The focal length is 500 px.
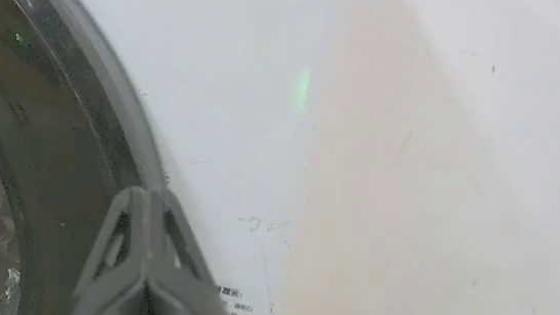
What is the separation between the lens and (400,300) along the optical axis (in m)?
0.859

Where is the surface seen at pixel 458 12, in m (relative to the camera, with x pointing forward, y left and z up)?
(0.741, -0.223, 0.187)

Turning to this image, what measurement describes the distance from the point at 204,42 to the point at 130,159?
7.0 cm

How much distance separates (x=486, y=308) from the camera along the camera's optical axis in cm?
86.3

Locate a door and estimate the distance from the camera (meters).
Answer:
[86,125], 0.218 meters

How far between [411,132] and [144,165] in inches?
23.67

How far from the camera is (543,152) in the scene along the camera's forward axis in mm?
798

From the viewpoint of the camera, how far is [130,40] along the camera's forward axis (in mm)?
250

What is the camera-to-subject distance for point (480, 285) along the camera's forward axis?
2.797 feet

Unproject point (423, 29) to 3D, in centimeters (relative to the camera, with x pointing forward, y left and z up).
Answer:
(74.7, -18.2, 16.9)

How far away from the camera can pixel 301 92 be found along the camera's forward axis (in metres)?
0.257

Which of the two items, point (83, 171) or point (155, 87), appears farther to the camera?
point (155, 87)

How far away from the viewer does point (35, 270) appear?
0.257m

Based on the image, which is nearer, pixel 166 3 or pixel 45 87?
pixel 45 87

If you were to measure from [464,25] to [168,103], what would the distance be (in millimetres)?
585

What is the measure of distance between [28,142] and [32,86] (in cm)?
3.0

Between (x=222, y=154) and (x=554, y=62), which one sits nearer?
(x=222, y=154)

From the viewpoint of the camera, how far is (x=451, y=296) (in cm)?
85.8
